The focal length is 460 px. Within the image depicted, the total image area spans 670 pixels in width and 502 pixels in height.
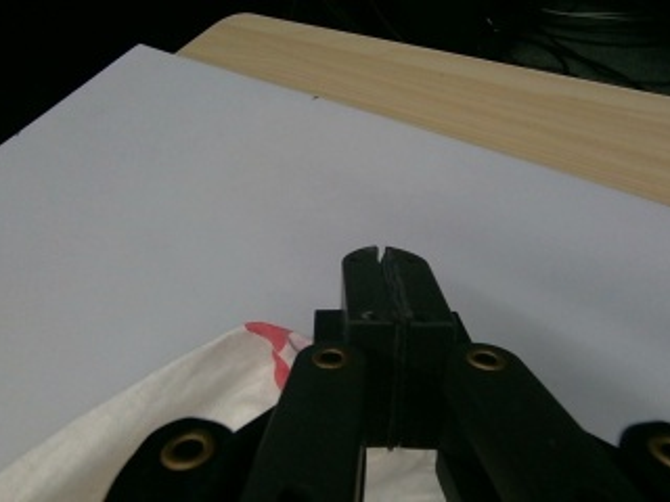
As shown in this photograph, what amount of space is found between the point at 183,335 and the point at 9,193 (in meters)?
0.193

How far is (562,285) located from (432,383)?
11.9 cm

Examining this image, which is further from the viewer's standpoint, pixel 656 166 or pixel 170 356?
pixel 656 166

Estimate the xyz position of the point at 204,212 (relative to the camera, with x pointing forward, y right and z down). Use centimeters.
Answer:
(24.4, -7.0, -2.1)

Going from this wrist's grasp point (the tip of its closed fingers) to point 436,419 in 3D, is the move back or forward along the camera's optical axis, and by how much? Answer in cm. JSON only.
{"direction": "back", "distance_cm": 3.4}

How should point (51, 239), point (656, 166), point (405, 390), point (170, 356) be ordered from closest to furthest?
point (405, 390) → point (170, 356) → point (656, 166) → point (51, 239)

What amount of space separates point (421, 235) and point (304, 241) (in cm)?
5.4

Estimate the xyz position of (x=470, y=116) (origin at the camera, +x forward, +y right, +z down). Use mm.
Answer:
(273, 81, -81)

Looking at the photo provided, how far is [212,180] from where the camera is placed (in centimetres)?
25.7

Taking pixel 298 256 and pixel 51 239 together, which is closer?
pixel 298 256

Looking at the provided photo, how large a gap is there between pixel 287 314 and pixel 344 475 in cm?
14.5

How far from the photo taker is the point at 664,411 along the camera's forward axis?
141mm

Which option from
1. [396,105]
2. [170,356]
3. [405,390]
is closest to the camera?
[405,390]

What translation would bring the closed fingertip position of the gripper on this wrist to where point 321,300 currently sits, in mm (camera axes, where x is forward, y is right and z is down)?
(82, -14, 14)

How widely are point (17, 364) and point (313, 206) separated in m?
0.158

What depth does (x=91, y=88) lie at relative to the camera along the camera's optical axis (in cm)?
35.8

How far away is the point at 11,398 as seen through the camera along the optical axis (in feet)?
0.658

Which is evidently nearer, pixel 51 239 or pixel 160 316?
pixel 160 316

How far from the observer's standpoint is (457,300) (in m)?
0.179

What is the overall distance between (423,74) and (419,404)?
0.276m

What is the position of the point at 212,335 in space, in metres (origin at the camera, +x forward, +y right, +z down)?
(0.196, -0.053, 0.036)

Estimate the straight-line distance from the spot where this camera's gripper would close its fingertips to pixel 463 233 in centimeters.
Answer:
9.9

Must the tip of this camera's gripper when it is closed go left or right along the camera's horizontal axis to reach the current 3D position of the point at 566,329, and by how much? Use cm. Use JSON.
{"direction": "right", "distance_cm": 7.4}

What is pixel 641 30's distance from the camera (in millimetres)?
1242

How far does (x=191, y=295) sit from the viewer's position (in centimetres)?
21.2

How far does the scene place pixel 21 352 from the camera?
21.5 cm

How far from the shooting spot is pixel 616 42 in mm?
1241
